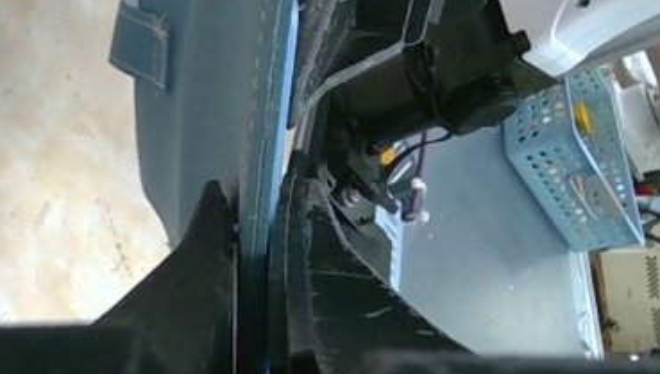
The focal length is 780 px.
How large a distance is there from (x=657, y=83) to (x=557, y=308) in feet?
2.346

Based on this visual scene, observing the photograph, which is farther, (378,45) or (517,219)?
(517,219)

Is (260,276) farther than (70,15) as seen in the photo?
No

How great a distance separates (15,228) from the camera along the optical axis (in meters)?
0.299

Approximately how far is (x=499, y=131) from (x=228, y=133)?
0.824 m

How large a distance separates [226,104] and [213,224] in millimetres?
26

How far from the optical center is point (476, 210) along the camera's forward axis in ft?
2.512

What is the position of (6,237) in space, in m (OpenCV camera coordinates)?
(-0.126, 0.020, 0.295)

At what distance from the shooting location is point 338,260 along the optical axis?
107 millimetres

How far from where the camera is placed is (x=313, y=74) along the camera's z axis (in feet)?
0.614

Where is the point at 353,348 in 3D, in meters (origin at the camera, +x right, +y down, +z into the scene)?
(0.002, 0.016, 0.078)

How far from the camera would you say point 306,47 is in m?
0.173

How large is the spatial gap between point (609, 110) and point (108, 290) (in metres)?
0.934

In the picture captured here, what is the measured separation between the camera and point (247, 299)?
9.2 cm

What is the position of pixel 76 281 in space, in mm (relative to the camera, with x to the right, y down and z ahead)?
(-106, 39, 320)

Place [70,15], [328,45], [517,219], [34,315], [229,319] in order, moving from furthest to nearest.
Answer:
[517,219]
[70,15]
[34,315]
[328,45]
[229,319]

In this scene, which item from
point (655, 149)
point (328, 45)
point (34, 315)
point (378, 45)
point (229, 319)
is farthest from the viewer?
point (655, 149)

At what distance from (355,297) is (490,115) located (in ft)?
1.391

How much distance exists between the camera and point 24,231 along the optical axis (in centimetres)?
30.3

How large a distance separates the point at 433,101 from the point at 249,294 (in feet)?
1.444

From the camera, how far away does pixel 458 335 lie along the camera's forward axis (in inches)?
25.06

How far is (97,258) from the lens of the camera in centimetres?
33.4

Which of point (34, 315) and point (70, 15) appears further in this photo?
point (70, 15)
